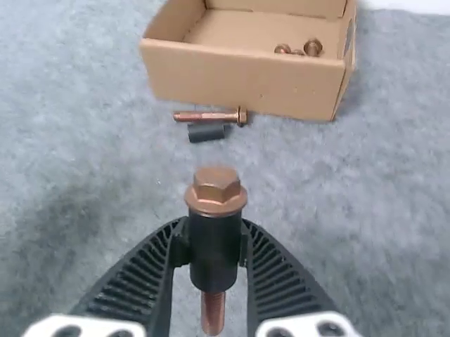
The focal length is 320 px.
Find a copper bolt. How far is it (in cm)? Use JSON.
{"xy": [238, 117], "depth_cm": 30.3}
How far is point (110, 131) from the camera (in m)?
0.32
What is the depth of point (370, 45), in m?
0.37
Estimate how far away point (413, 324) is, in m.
0.21
